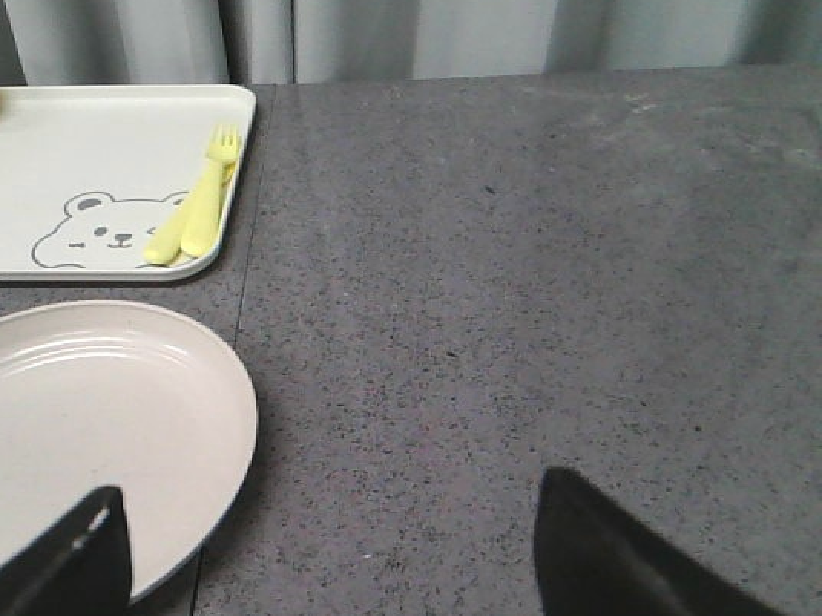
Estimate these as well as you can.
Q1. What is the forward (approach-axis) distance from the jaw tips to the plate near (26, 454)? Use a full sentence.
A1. The fingertips would draw level with the plate near (26, 454) after a forward move of 23.1 centimetres.

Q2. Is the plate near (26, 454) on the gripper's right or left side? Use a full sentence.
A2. The lateral correction needed for the plate near (26, 454) is to the left.

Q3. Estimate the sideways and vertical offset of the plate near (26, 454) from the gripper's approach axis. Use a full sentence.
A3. The sideways and vertical offset from the gripper's axis to the plate near (26, 454) is 15.3 centimetres to the left and 12.0 centimetres down.

